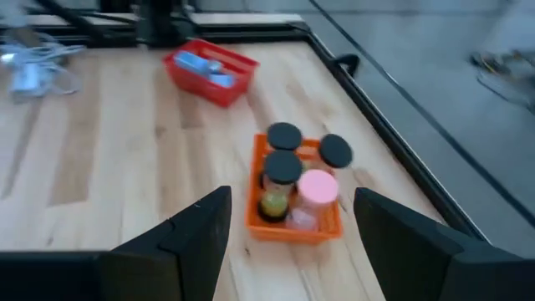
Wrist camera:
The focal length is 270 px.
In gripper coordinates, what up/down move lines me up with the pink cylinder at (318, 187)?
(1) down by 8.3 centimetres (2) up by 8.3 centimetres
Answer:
1
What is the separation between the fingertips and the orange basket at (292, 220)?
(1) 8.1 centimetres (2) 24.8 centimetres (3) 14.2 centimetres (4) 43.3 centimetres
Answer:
2
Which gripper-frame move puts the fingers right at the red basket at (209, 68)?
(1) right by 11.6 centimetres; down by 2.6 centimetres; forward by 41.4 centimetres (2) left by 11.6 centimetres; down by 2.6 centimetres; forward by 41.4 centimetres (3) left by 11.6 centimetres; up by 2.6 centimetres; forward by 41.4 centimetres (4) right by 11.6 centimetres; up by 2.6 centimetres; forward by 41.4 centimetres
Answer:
3
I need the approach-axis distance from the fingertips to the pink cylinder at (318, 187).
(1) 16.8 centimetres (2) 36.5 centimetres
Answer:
1
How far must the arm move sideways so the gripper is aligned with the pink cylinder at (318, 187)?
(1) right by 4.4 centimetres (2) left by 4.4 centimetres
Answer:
1
